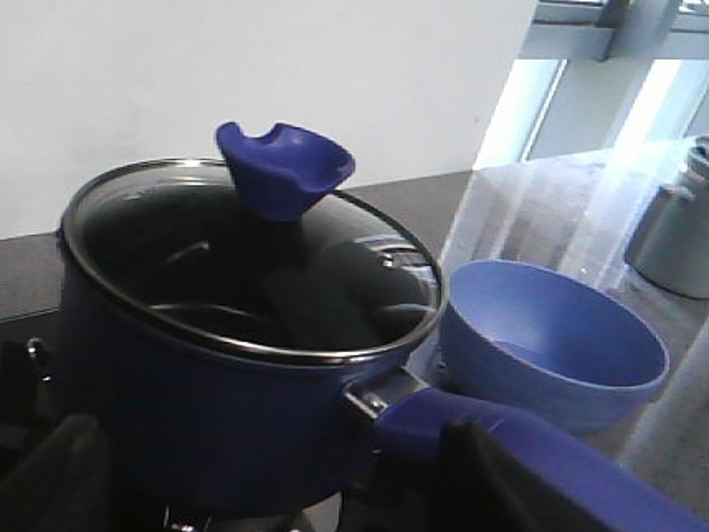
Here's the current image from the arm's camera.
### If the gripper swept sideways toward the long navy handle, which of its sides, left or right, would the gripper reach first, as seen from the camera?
Left

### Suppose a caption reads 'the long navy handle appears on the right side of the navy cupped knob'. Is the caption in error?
No

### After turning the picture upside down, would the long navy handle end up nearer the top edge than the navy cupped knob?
Yes

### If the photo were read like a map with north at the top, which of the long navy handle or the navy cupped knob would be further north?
The navy cupped knob

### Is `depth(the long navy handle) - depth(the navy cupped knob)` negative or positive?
Negative

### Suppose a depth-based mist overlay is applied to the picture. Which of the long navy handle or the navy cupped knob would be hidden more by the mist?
The navy cupped knob

